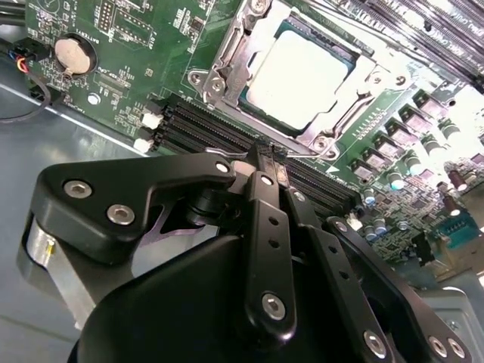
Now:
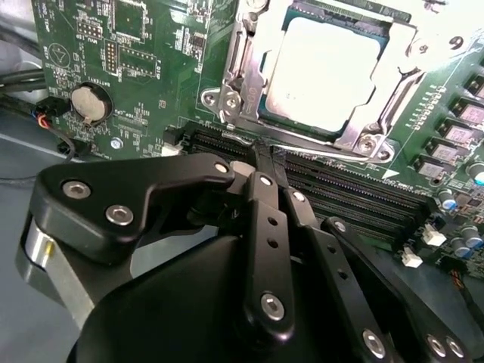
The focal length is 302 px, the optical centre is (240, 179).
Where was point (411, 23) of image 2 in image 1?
[373, 57]
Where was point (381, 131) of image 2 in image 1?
[333, 136]
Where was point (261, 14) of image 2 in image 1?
[259, 19]
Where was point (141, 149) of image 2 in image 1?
[118, 109]
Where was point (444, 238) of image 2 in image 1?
[361, 225]
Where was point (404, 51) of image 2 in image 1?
[364, 79]
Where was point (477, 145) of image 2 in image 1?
[398, 159]
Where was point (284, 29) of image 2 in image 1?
[276, 37]
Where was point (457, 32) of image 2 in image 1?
[402, 74]
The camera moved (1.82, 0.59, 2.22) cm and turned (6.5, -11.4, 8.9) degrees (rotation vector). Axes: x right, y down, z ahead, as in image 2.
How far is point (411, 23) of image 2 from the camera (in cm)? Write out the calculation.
Same point in image 1: (373, 57)
Lens distortion: small
Corrected for the turn = (373, 57) rotated by (-6.5, 11.4, -8.9) degrees = (424, 60)
Shift in y = 60 - 23 = 37 px
Pixels from centre = 60 - 179 = -119 px
Depth = (focal length * move down - pixels from centre * move ahead) / shift = (302 * 0.59 - (-119) * 2.22) / 37 = (178.18 - (-264.18)) / 37 = 442.36 / 37 = 12.0 cm
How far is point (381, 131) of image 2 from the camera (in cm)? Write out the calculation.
Same point in image 1: (333, 136)
Lens distortion: small
Corrected for the turn = (333, 136) rotated by (-6.5, 11.4, -8.9) degrees = (396, 149)
Shift in y = 149 - 131 = 18 px
Pixels from centre = 149 - 179 = -30 px
Depth = (focal length * move down - pixels from centre * move ahead) / shift = (302 * 0.59 - (-30) * 2.22) / 18 = (178.18 - (-66.6)) / 18 = 244.78 / 18 = 13.6 cm
